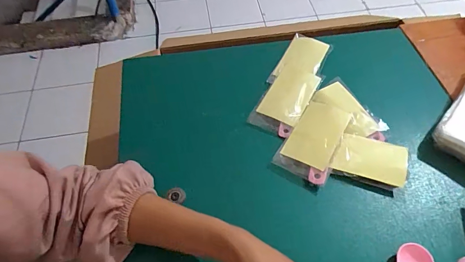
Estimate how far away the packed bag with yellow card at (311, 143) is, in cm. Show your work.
Edges: (341, 108), (309, 182)
Actual span: about 10.4 cm
Apparent span = sqrt((341 - 309)^2 + (182 - 108)^2) = 81 px
Focal length: about 330 px
Depth = focal length * actual span / apparent span = 330 * 10.4 / 81 = 42.4 cm
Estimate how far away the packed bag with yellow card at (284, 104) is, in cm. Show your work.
Edges: (306, 71), (266, 130)
Actual span: about 10.2 cm
Apparent span = sqrt((306 - 266)^2 + (130 - 71)^2) = 71 px
Depth = focal length * actual span / apparent span = 330 * 10.2 / 71 = 47.4 cm
